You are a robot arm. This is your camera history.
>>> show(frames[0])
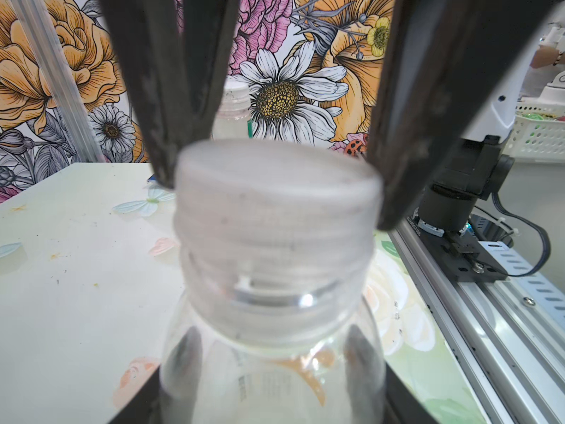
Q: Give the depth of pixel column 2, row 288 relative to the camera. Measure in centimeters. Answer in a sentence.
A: Its depth is about 28.6cm.
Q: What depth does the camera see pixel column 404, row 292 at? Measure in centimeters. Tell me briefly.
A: Somewhere near 29.0cm.
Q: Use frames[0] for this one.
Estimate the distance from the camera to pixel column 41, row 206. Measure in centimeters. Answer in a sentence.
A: It's 42.8cm away.
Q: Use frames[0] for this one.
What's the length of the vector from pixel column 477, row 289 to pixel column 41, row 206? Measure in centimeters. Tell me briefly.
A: Around 70.0cm, point to point.
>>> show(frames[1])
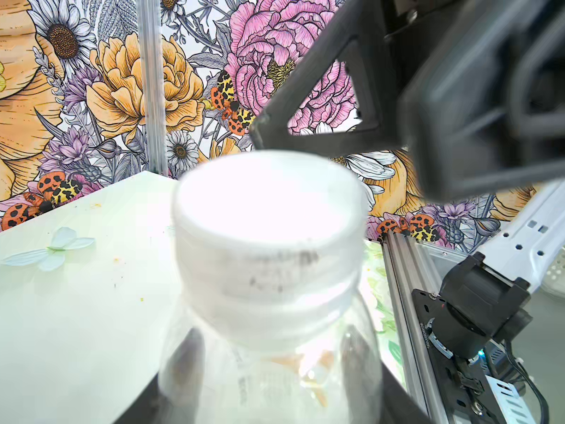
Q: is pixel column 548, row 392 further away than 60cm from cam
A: No.
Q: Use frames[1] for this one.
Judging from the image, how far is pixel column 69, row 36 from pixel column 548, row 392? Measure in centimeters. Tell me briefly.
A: Just about 98.4cm.
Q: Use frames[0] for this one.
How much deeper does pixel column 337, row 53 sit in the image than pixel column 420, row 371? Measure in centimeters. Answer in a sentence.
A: My estimate is 30.5cm.
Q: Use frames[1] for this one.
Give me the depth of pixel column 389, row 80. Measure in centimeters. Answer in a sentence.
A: It's about 10.5cm away.
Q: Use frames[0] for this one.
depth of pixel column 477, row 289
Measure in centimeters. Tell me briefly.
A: 29.4cm, roughly.
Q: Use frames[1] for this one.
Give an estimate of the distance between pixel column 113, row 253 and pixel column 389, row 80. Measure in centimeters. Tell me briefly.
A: Best guess: 49.3cm.
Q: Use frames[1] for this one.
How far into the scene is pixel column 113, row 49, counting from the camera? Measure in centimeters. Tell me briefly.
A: Somewhere near 52.9cm.
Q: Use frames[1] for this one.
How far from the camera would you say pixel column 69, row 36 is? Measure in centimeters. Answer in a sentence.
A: That's 43.8cm.
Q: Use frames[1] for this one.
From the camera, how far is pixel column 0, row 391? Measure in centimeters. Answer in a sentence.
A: It's roughly 24.4cm from the lens.
